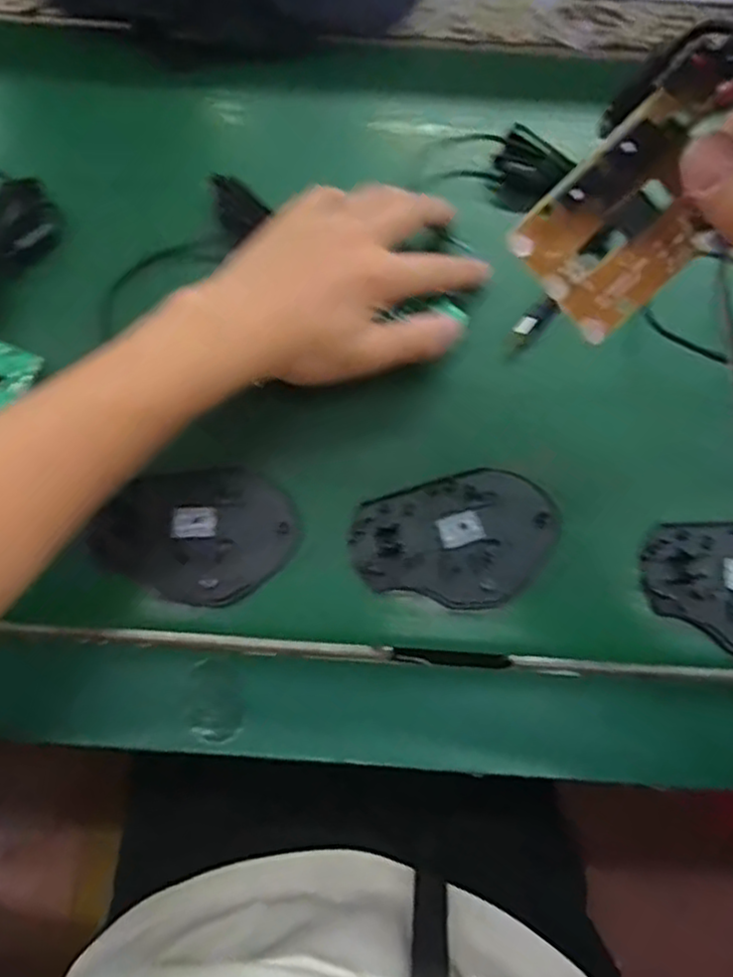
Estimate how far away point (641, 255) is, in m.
0.207
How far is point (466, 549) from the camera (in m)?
0.396
